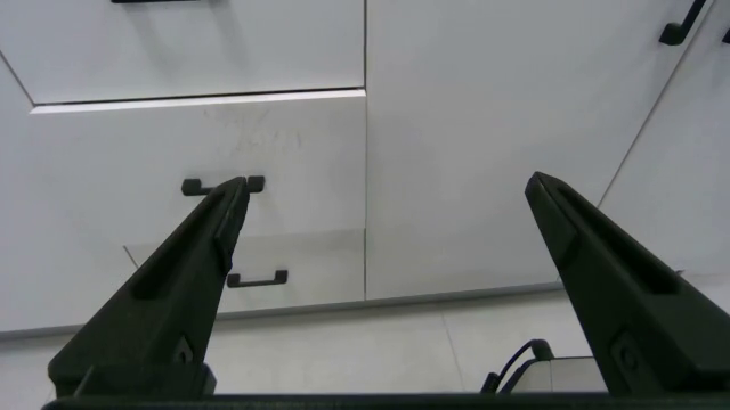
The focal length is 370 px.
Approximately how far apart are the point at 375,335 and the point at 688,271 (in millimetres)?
690

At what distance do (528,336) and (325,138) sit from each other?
2.017 ft

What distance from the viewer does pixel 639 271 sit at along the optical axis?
88 millimetres

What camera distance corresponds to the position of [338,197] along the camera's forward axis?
1.731 feet

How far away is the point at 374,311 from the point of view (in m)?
0.806

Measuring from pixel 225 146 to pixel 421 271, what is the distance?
396 mm

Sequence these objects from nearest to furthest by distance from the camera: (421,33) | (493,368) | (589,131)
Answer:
(421,33), (589,131), (493,368)

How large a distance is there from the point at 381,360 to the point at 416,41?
22.90 inches

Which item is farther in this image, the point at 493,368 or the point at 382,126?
the point at 493,368

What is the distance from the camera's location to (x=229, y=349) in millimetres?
739

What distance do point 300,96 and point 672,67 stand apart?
1.565 ft

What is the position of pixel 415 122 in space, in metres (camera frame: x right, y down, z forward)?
(0.069, -0.112, 0.479)

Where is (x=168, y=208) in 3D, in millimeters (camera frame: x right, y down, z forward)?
(-267, -1, 516)

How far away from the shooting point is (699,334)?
7.1 centimetres

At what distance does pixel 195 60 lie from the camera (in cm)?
40.7

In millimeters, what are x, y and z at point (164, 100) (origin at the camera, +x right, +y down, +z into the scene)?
(-227, -126, 429)

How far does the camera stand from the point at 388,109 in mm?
464

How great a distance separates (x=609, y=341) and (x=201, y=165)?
0.475 m

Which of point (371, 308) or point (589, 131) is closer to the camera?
point (589, 131)

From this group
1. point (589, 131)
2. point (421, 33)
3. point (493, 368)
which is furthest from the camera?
point (493, 368)

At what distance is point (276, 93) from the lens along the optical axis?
1.432 ft

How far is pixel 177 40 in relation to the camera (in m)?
0.393

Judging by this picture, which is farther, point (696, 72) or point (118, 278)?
point (118, 278)
